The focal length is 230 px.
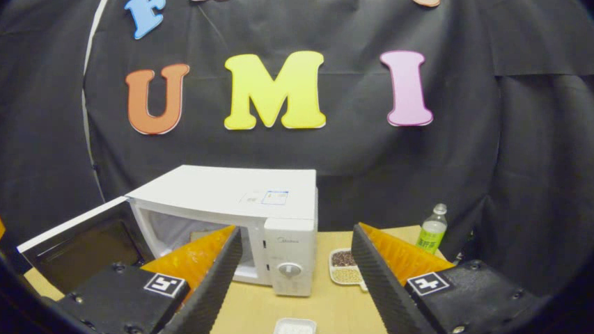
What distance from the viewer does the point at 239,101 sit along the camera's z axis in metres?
0.725

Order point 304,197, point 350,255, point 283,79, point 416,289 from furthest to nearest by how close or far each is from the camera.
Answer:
point 283,79, point 350,255, point 304,197, point 416,289

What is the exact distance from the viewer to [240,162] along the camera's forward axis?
783 mm

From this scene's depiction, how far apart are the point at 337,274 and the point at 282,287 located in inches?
6.06

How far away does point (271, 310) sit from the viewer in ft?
1.244

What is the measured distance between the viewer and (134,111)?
745mm

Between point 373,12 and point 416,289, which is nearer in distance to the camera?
point 416,289

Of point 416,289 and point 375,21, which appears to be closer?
point 416,289

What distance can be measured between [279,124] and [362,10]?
0.576m

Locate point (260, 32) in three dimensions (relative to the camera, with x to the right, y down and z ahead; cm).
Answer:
(-12.8, -53.9, 64.9)

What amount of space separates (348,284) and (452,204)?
0.616m

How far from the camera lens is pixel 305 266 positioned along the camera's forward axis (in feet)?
1.187

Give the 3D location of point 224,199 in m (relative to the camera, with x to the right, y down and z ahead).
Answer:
(-0.142, 0.075, 0.422)

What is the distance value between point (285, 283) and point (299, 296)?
3.37 inches

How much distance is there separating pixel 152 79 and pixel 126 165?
465mm

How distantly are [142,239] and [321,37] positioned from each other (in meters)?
0.869

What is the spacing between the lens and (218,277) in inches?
3.72

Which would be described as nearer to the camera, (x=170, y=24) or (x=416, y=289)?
(x=416, y=289)

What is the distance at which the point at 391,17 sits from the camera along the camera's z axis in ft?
1.879

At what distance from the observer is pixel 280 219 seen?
1.144ft

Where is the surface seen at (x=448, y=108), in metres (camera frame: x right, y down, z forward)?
(0.551, -0.219, 0.645)

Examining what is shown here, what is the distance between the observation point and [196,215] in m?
0.384

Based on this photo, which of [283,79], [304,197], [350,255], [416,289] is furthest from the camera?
[283,79]
